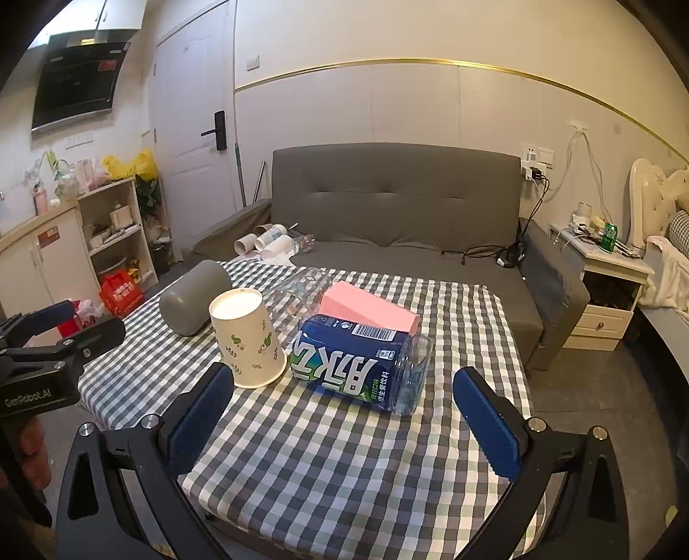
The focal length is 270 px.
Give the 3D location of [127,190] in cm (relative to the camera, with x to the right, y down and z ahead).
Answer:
(-151.2, -69.0, 129.1)

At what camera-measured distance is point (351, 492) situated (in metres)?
0.149

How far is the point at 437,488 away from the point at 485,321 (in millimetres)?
234

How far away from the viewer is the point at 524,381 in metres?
0.222

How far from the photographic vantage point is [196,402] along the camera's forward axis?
7.3cm

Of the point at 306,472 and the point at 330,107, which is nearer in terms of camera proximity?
the point at 306,472

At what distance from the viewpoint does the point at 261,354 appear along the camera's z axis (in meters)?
0.234

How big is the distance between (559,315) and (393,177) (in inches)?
32.42

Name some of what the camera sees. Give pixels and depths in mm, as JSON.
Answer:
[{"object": "pink box", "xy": [368, 308], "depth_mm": 266}, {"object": "blue-labelled plastic bottle", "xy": [359, 362], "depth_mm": 194}]

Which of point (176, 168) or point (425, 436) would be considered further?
point (176, 168)

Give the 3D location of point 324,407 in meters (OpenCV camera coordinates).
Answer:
(-0.018, 0.106, 0.223)

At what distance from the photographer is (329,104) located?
3.442 feet

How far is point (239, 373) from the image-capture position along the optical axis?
0.767ft

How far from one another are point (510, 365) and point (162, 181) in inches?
89.87

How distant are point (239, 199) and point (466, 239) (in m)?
1.269

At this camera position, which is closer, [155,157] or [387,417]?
[387,417]

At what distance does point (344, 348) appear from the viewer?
202 millimetres

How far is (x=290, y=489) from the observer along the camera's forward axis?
0.151 meters
